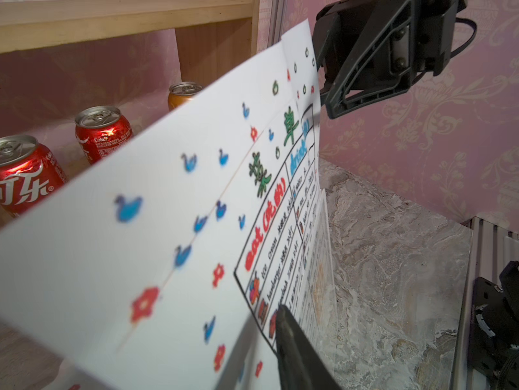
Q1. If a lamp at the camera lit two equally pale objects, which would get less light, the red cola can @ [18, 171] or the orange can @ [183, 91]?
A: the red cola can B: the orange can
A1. B

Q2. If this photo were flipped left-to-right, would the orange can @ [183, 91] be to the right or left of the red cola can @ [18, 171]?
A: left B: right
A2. A

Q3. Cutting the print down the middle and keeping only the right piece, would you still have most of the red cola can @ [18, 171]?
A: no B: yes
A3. A

